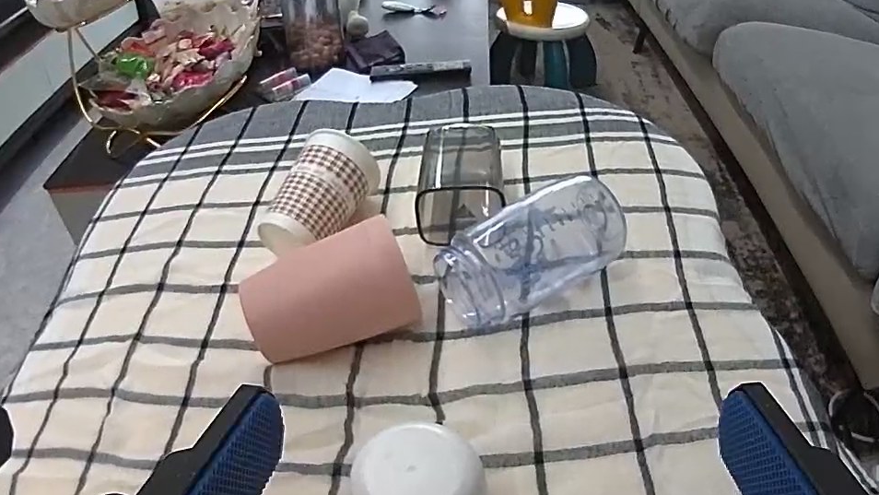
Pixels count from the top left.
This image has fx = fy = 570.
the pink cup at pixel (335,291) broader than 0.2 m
no
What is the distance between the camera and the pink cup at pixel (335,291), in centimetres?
33.6 cm
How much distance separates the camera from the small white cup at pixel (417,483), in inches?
9.3 in
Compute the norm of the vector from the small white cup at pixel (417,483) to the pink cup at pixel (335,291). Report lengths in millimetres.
141 mm
